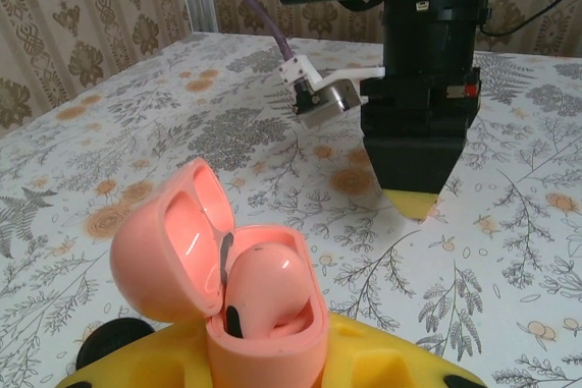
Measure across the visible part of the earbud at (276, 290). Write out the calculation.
Physical size ≈ 1.4 cm
Edges: (225, 290), (309, 290)
Size in the image = 309 - 225 = 84 px
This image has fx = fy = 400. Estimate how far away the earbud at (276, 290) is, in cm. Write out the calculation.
Distance = focal length · physical size / size in the image = 400 · 1.4 / 84 = 6.7 cm
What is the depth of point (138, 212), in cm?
6.3
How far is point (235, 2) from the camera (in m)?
0.782
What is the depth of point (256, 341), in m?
0.061
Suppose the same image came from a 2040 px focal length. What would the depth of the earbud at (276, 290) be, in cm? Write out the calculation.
Distance = focal length · physical size / size in the image = 2040 · 1.4 / 84 = 34.0 cm
